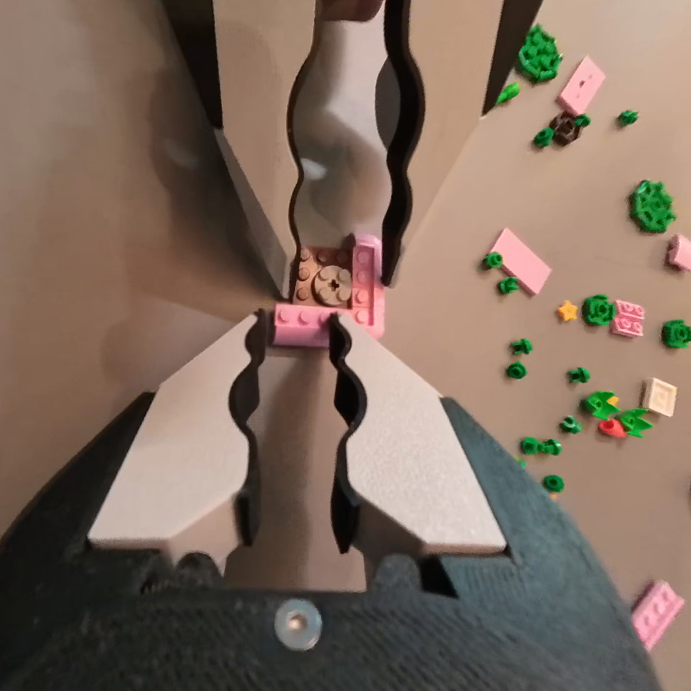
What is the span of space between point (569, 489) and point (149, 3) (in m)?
0.279

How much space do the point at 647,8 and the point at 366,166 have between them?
8.48 inches

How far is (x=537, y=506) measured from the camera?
0.240 feet

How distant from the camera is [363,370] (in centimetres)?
10.3

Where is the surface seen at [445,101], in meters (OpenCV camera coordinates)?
(0.027, -0.069, 0.117)

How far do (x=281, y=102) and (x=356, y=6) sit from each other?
6.5cm

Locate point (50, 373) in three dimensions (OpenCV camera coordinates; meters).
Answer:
(-0.103, 0.010, 0.124)

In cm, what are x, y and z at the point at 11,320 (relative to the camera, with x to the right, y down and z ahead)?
(-11.5, -0.8, 12.1)

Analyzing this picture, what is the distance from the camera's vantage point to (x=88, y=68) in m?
0.138

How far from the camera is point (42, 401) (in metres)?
0.123

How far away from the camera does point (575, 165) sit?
22.4cm

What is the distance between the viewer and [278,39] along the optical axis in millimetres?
99

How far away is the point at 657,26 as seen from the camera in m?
0.258

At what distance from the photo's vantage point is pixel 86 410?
5.02 inches

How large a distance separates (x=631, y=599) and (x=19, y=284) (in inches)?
11.88

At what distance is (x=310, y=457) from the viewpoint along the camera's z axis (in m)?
0.156

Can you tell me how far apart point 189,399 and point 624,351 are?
225 millimetres

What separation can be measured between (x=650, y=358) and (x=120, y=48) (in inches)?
11.29
